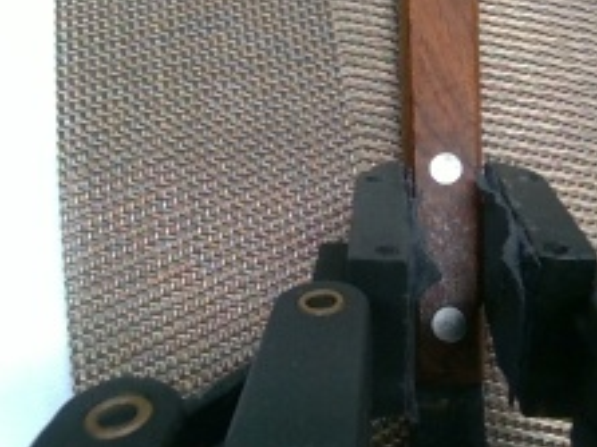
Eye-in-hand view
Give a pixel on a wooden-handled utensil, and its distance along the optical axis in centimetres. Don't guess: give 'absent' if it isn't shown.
column 440, row 140, 9.5 cm
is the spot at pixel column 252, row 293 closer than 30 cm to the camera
yes
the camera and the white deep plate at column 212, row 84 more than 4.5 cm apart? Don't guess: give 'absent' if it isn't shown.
absent
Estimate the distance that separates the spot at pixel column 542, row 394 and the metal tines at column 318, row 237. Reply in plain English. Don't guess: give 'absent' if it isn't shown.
absent
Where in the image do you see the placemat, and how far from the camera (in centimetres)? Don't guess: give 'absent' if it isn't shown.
column 223, row 111, 12.1 cm
